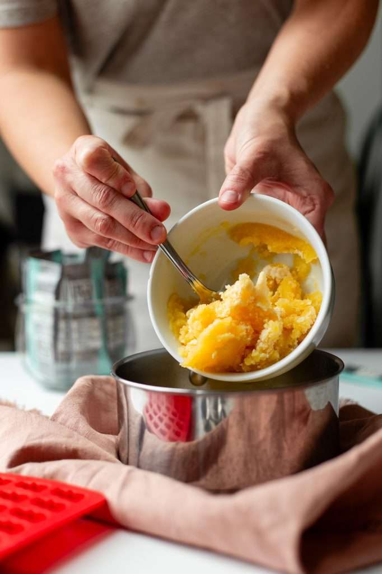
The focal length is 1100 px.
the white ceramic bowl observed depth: 85 cm
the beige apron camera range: 112 cm
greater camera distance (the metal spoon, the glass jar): The glass jar
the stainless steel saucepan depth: 70 cm
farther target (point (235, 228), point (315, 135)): Point (315, 135)
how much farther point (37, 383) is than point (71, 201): 17 cm
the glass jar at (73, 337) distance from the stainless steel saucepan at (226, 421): 32 cm
